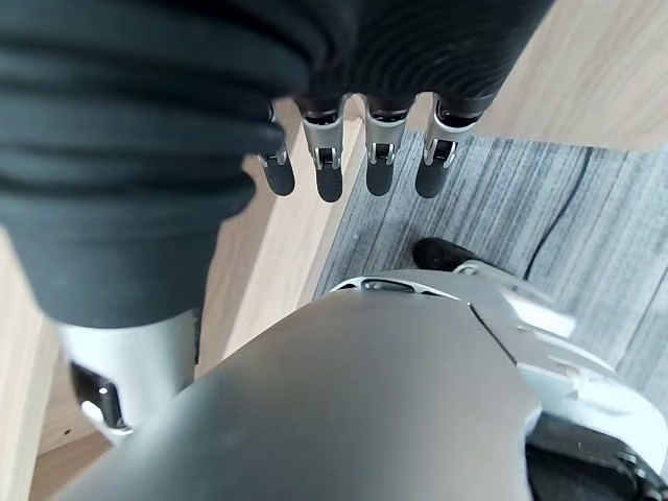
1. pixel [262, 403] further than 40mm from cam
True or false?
true
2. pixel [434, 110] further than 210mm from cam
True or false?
false
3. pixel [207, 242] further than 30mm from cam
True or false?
true
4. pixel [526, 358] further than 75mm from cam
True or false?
true
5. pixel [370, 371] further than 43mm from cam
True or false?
true
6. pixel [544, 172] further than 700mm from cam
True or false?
false
